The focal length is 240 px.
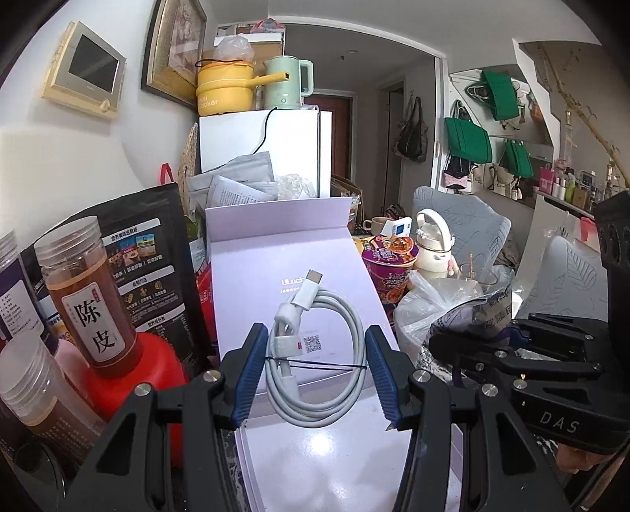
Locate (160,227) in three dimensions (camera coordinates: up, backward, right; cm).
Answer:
(4.3, -22.2, -16.6)

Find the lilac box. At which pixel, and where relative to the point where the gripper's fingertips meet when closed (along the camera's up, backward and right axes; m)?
(276, 244), offset (0.067, -0.227, -0.056)

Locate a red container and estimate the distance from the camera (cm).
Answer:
[158,366], 15.6 cm

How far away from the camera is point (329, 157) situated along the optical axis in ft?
2.918

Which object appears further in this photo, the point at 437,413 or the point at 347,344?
the point at 347,344

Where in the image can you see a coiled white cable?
[315, 355]

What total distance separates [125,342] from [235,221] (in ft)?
0.765

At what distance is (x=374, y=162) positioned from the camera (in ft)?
10.022

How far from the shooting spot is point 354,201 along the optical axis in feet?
2.433

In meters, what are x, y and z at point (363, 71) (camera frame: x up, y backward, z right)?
(2.246, -2.070, 0.573)

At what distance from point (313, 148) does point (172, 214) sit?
75.9 cm

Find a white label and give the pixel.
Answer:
[87, 299]

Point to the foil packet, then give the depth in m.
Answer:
[465, 315], 0.110 m

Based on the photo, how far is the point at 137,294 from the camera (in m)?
0.210

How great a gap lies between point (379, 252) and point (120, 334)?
44.5 centimetres

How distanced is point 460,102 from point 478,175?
2.179ft

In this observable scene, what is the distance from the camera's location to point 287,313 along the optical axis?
116mm

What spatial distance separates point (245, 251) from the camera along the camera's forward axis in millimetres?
341

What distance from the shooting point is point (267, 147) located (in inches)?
31.74

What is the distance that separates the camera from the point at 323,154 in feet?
2.883

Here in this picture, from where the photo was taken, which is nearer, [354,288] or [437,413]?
[437,413]

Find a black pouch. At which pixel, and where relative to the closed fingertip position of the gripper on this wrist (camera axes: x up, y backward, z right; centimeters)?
(146,252), offset (5.0, -8.3, -17.9)

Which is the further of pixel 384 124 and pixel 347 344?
pixel 384 124
